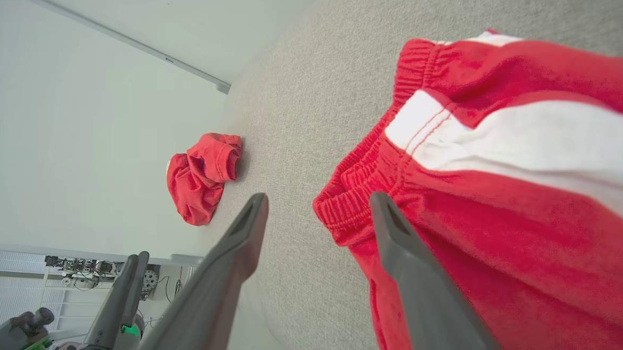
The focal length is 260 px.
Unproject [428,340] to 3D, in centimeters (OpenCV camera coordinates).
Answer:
(2.7, 3.9, 6.0)

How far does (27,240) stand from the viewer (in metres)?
0.927

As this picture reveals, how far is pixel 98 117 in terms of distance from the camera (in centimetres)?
102.1

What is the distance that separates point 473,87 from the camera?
10.0cm

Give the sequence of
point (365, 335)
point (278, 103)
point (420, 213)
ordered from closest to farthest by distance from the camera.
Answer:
point (420, 213)
point (365, 335)
point (278, 103)

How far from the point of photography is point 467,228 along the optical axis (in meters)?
0.096

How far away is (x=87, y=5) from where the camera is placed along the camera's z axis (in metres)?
0.868

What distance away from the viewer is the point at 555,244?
77 mm

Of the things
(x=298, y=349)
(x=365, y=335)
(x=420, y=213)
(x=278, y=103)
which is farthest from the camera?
(x=278, y=103)

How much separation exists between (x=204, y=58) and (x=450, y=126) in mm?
1229

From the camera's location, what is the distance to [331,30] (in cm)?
28.4

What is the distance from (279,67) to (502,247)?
0.360m

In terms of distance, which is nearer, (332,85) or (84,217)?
(332,85)

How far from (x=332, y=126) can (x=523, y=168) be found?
0.540ft

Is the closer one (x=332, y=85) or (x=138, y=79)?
(x=332, y=85)

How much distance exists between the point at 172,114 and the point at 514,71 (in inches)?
51.49

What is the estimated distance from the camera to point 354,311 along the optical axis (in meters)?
0.184

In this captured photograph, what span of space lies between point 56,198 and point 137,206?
10.71 inches

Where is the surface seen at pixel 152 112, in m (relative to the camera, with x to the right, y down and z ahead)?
(-0.683, -0.269, 1.129)

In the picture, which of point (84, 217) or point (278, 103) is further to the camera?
point (84, 217)

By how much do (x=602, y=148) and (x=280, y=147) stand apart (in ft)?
0.860

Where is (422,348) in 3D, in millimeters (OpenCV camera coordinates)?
(27, 42, 62)

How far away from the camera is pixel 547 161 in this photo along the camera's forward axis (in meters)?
0.076
